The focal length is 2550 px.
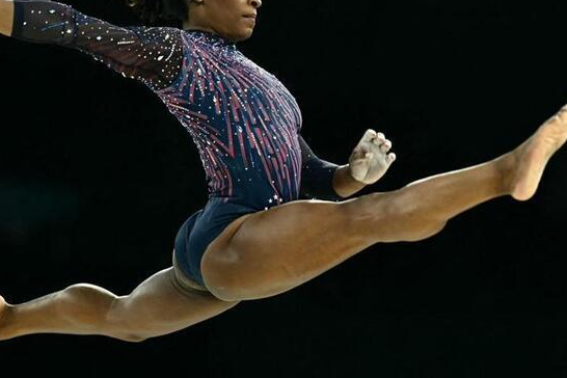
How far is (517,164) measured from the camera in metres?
5.17

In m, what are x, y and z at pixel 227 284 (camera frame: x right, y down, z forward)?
(-0.13, 0.23, 6.05)

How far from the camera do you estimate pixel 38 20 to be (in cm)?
597

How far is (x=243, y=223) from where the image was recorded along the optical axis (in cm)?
610

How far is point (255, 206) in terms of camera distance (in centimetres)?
632

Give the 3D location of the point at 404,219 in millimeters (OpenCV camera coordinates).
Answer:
(256, 65, 5388)

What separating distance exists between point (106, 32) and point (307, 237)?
764 mm

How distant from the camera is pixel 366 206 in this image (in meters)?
5.57

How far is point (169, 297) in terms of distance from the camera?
6.72m

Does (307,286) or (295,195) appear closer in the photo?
(295,195)

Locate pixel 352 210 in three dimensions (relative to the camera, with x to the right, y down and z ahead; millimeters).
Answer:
(152, 47, 5612)

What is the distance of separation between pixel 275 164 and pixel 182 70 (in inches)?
13.2

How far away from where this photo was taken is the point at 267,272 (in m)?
5.89

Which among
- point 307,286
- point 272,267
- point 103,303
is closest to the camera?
point 272,267

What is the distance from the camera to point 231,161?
250 inches

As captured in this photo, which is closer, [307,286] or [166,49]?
[166,49]

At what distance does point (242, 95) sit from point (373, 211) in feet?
3.23

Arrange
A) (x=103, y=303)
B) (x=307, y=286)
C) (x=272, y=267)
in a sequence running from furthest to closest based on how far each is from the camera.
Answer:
(x=307, y=286)
(x=103, y=303)
(x=272, y=267)

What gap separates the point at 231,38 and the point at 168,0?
0.30 m

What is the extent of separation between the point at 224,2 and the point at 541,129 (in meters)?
1.69

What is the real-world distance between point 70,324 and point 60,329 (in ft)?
0.26

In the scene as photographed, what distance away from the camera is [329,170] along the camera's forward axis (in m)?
6.97

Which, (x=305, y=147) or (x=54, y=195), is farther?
(x=54, y=195)
